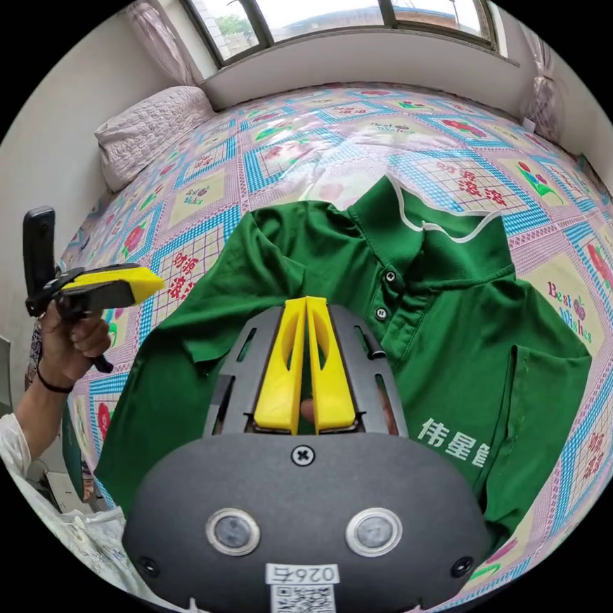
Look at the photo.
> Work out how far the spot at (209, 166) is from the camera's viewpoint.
51.8 centimeters
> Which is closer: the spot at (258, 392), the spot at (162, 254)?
The spot at (258, 392)
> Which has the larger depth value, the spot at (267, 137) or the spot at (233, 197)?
The spot at (267, 137)
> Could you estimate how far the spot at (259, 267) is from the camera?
23.6 centimeters
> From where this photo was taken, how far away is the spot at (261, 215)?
28.6 centimeters
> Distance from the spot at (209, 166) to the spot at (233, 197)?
30.9 centimeters
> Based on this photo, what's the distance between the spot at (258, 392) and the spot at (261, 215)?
28.3 centimeters
